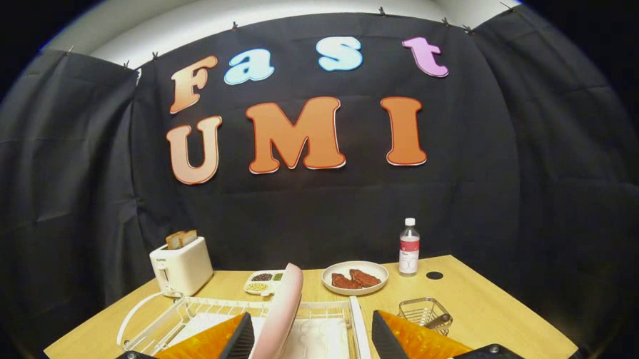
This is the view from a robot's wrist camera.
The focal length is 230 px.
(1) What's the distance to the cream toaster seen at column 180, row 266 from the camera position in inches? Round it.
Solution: 21 inches.
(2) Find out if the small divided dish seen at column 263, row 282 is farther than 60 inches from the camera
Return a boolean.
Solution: False
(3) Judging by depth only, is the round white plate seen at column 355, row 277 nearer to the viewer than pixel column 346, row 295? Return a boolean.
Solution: False
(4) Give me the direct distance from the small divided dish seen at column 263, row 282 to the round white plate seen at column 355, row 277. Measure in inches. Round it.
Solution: 11 inches.
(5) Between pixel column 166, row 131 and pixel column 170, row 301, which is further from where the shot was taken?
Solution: Pixel column 166, row 131.
